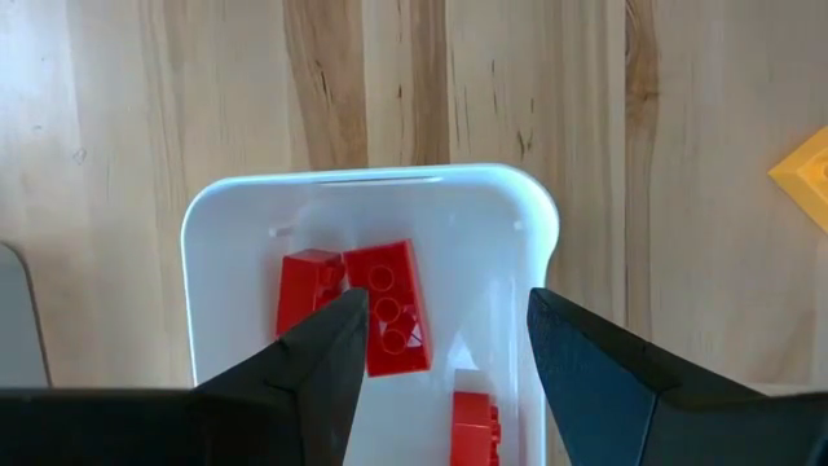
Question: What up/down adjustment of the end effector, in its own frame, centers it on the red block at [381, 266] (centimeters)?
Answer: The gripper's vertical error to the red block at [381, 266], expressed in its own frame, is 2.9 centimeters down.

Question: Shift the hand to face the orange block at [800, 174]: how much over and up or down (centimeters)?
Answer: 16.4 centimeters to the right and 1.8 centimeters up should do it.

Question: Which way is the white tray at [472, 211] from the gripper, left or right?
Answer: right

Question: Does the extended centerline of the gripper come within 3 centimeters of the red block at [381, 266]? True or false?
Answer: False

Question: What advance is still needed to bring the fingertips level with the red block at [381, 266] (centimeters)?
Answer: 9.5 centimeters.

